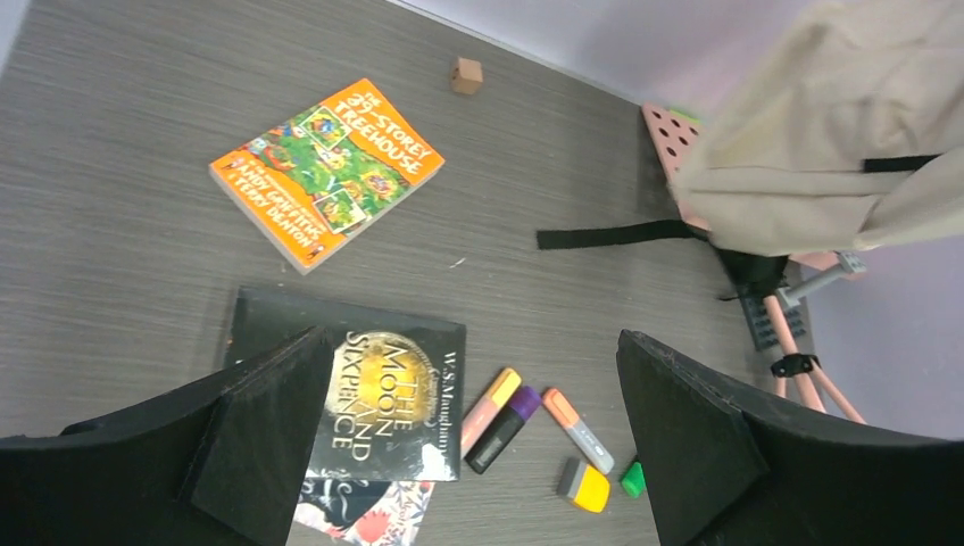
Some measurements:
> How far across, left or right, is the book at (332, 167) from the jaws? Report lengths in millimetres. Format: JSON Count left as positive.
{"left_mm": 147}
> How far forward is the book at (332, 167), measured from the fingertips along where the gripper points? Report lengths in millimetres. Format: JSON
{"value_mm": 321}
